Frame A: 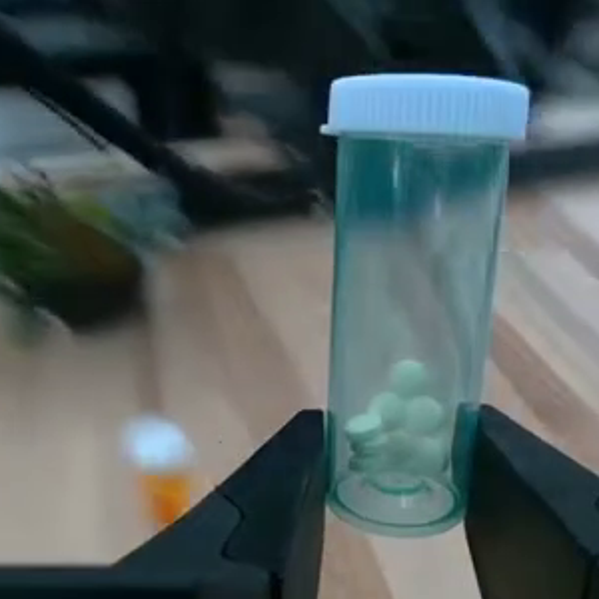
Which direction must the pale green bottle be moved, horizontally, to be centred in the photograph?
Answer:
left
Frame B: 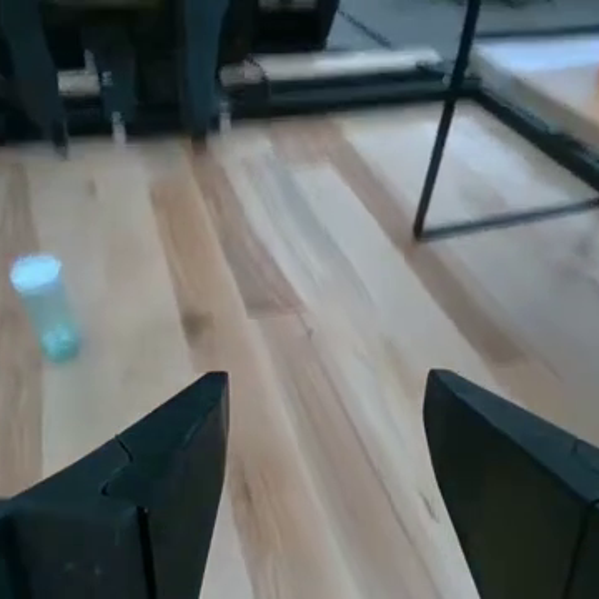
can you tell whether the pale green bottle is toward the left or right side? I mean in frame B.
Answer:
left
